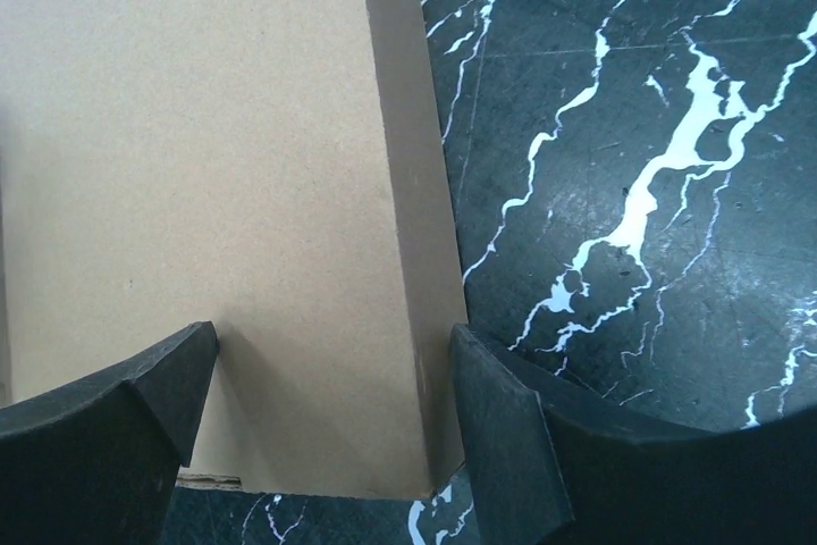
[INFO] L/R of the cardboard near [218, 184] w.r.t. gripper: Left
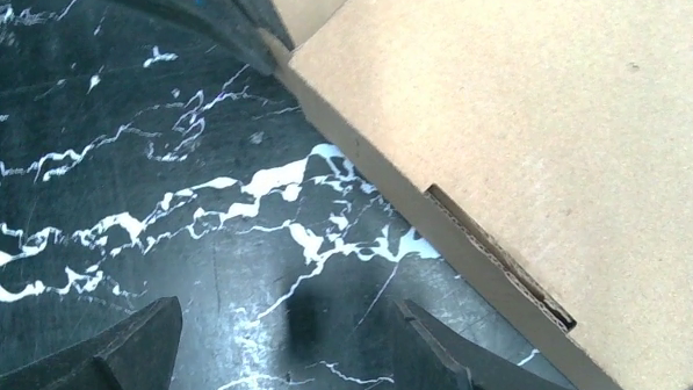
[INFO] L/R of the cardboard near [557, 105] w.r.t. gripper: Right
